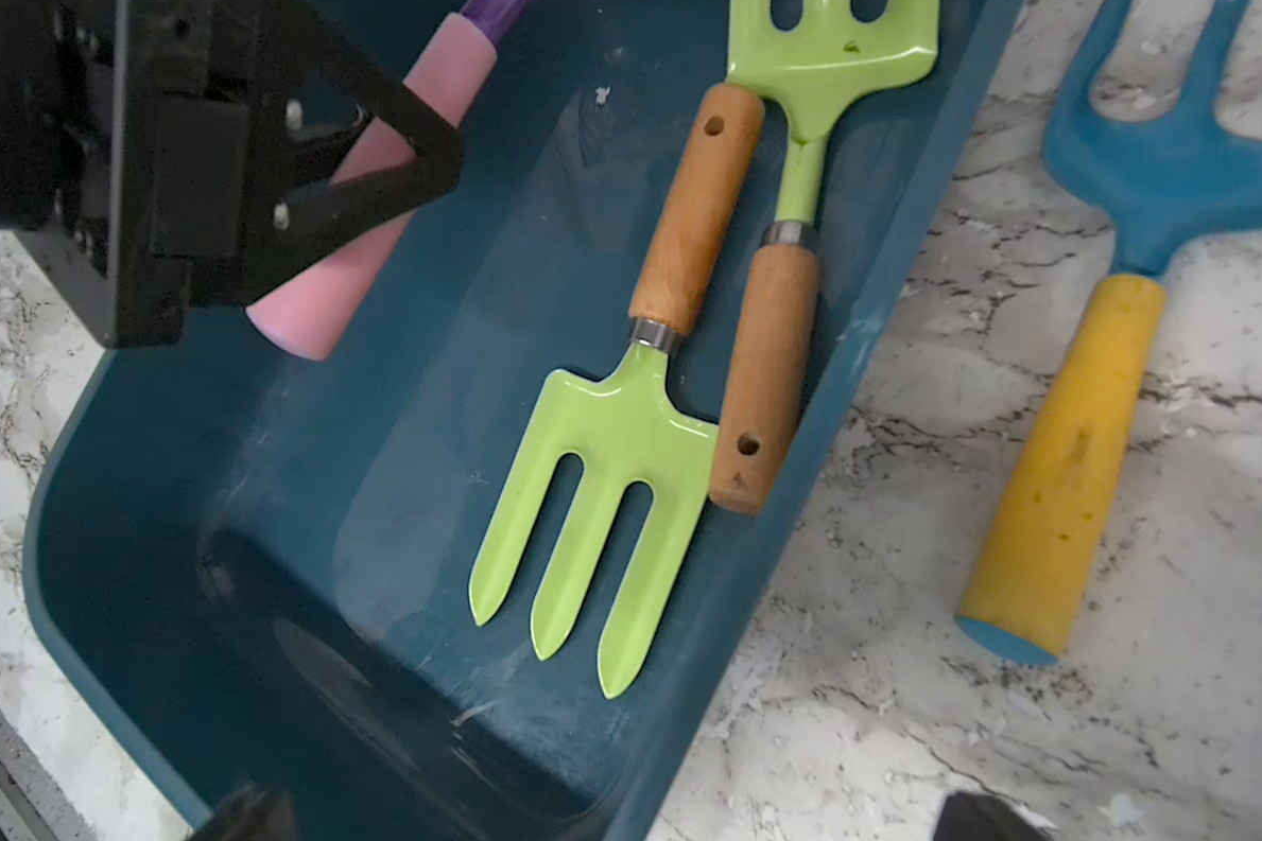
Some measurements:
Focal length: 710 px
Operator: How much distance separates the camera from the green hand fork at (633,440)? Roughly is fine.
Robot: 236 mm
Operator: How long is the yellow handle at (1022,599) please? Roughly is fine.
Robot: 102 mm
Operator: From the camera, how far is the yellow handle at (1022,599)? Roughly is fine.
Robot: 177 mm
